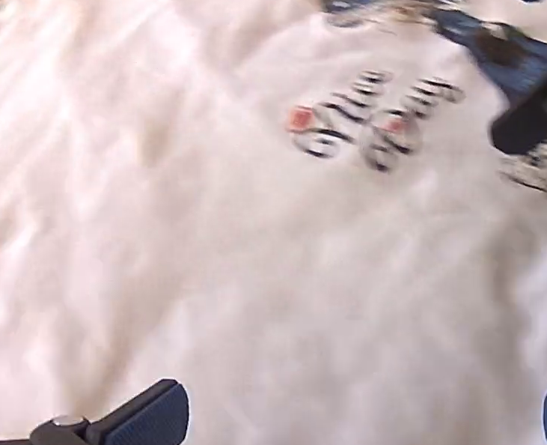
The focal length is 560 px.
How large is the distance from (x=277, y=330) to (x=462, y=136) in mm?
114

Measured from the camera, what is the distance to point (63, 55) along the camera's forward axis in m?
0.302

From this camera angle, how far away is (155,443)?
11.9 cm

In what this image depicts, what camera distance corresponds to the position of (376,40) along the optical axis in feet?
0.886

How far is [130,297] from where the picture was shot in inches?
8.00

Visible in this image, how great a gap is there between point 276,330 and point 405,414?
5.2 cm

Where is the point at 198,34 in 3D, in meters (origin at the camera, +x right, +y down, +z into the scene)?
(-0.043, -0.103, 0.293)

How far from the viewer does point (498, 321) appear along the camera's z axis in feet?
0.588

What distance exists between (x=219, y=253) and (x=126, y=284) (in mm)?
38

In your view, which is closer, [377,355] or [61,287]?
[377,355]

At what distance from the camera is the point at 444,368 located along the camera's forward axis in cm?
17.2

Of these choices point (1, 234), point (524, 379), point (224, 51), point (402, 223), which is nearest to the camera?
point (524, 379)

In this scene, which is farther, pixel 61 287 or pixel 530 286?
pixel 61 287

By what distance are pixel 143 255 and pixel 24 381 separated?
0.222 feet

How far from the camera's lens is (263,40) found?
281 mm

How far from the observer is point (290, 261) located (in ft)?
0.666

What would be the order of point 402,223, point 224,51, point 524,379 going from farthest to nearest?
point 224,51
point 402,223
point 524,379

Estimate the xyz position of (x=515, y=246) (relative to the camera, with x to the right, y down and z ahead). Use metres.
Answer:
(0.090, 0.008, 0.194)

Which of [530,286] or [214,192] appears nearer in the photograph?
[530,286]

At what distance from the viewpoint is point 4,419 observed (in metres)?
0.180

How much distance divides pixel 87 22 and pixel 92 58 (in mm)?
43

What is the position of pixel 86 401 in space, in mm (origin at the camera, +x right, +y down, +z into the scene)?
(-67, 61, 181)

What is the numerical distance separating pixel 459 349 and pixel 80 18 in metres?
0.293
